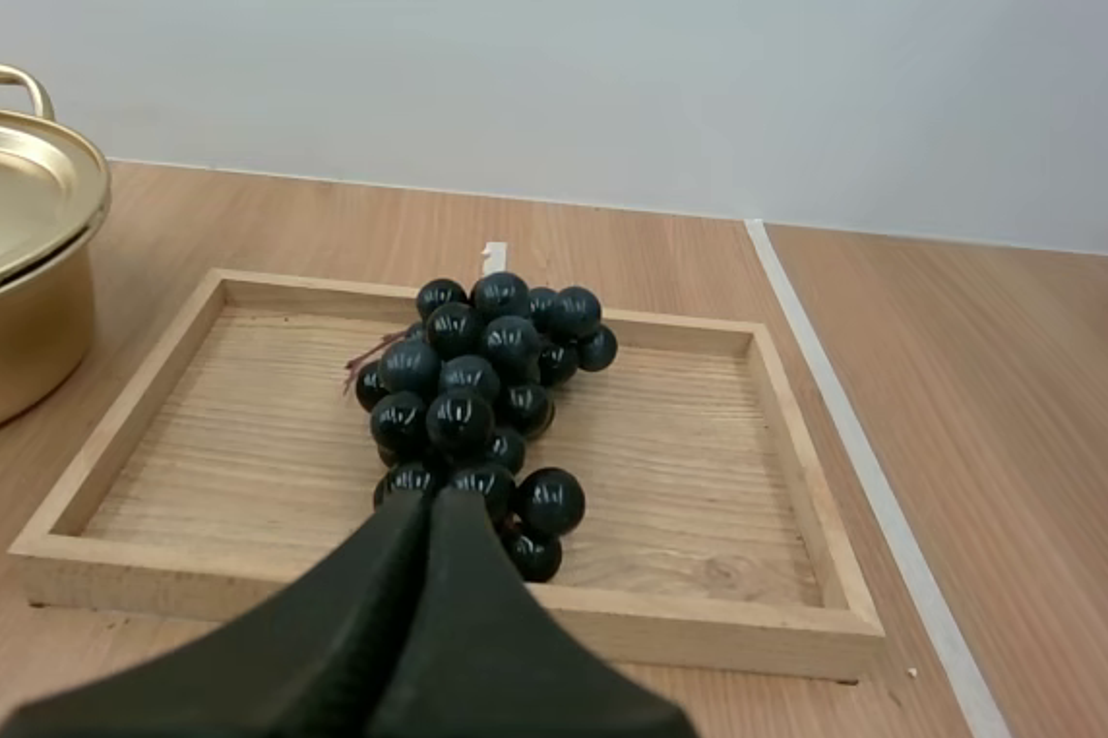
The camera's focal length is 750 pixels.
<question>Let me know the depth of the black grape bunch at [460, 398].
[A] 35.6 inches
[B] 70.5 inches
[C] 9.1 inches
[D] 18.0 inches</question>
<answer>C</answer>
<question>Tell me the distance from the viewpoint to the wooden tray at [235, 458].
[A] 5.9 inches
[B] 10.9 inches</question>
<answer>B</answer>
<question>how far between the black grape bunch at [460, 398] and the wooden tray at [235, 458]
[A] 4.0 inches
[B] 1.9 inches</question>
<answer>A</answer>
